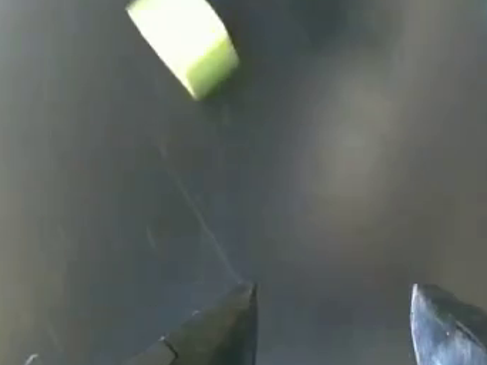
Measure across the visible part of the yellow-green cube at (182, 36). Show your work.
Real size ≈ 3.1 cm
Endpoints: (158, 56), (214, 10)
Apparent size = sqrt((214 - 158)^2 + (56 - 10)^2) = 72 px
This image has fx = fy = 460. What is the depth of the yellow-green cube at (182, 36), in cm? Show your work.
Distance from the camera = focal length * real size / apparent size = 460 * 3.1 / 72 = 19.8 cm
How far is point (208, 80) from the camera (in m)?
0.22
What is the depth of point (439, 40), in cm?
22.4
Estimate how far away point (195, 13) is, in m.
0.20
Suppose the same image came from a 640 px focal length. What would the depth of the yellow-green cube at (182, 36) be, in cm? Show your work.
Distance from the camera = focal length * real size / apparent size = 640 * 3.1 / 72 = 27.6 cm
